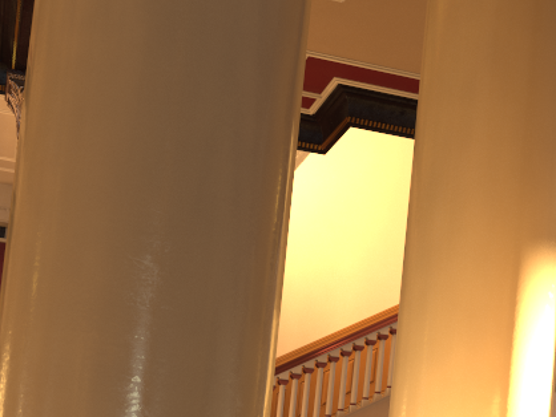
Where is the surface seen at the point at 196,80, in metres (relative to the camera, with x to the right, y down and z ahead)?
(-0.10, -0.14, 1.42)

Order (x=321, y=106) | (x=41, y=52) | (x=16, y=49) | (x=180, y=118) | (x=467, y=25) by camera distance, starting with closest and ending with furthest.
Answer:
1. (x=180, y=118)
2. (x=41, y=52)
3. (x=467, y=25)
4. (x=16, y=49)
5. (x=321, y=106)

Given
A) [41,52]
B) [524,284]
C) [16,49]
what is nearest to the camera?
[41,52]

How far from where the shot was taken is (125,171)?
1.38 metres

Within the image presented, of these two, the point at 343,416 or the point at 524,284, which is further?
the point at 343,416

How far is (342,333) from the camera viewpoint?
16.2 meters

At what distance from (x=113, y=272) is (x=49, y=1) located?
369 mm

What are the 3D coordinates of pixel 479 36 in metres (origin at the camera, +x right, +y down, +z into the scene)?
(0.41, -0.35, 2.55)

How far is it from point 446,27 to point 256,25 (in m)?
1.21

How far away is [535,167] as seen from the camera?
8.08 feet

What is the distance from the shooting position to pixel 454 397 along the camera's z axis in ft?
7.60

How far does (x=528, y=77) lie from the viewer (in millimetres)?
2510

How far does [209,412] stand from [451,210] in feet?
4.03

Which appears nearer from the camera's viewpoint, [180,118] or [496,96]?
[180,118]

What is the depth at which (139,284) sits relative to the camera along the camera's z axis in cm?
134

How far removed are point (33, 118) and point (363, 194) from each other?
1542cm

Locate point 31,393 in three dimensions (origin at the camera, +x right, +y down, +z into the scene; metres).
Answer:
(-0.28, 0.21, 1.33)

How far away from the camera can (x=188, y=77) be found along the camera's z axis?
141cm

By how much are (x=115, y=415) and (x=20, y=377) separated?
5.2 inches

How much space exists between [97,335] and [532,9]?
1.53m

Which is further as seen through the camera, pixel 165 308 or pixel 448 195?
pixel 448 195

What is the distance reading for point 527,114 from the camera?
2486 mm

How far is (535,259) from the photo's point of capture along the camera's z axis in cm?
241
